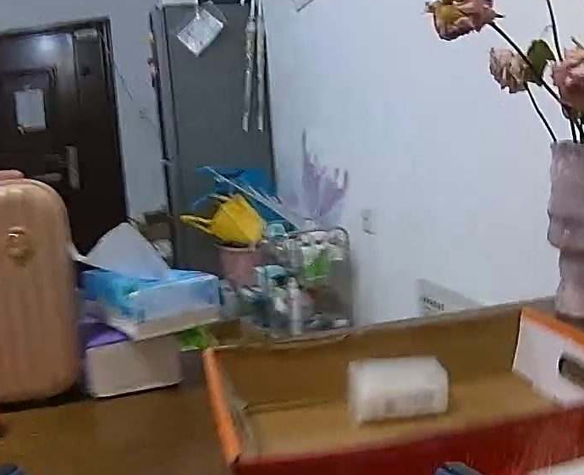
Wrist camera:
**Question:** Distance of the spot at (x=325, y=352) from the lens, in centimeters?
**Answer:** 57 cm.

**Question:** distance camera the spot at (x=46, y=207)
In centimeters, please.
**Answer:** 59 cm.

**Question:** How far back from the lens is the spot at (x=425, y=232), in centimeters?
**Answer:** 174 cm.

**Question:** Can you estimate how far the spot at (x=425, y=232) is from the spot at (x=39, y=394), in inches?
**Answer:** 52 in.

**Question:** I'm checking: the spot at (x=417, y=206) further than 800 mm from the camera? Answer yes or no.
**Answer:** Yes.

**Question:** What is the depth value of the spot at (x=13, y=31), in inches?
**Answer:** 170 in.

